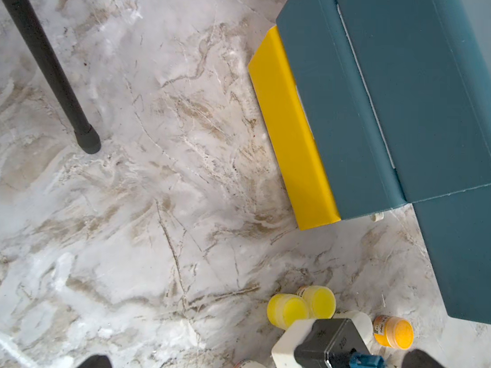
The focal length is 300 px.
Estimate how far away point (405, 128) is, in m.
0.208
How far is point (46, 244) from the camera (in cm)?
25.8
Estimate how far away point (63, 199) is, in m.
0.270
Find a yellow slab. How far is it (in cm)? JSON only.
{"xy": [307, 185], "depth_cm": 31.9}
